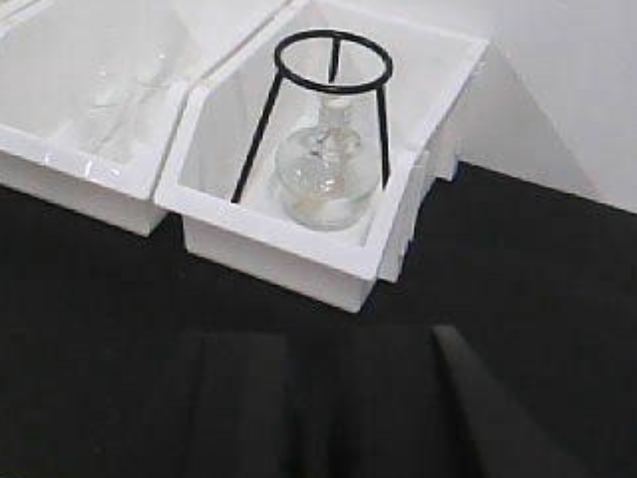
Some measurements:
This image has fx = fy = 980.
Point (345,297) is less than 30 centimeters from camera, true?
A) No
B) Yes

A) No

